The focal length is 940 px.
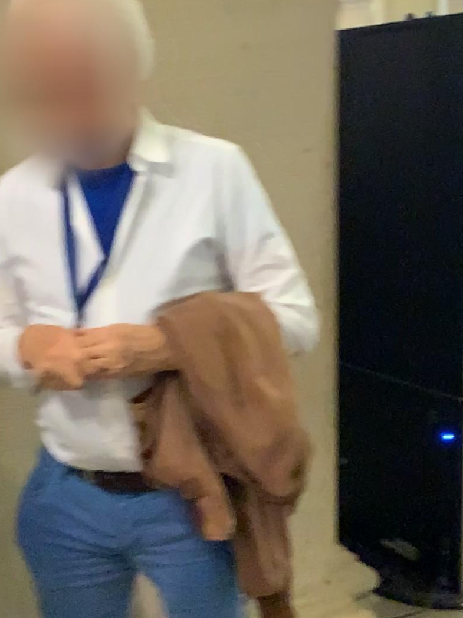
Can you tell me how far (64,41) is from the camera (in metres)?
1.40

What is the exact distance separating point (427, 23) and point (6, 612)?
2.02m

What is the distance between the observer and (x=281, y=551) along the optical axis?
1.50 m

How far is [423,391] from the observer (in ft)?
9.93

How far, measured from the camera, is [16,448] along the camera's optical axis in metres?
2.08

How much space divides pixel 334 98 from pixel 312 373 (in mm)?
724

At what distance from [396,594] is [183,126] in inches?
69.4

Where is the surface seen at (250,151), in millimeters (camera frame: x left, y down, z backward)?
(-44, -365, -2191)

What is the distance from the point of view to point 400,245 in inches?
119

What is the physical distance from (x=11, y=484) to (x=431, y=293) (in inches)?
58.4

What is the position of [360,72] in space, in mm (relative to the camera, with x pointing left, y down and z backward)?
(-414, -756, -3012)

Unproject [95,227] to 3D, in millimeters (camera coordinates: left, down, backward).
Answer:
(219, -131, -1513)

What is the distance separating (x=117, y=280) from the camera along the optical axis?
1.50 metres

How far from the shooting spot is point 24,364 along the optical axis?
145 cm

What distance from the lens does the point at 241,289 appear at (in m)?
1.52

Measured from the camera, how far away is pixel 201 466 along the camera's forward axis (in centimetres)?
139
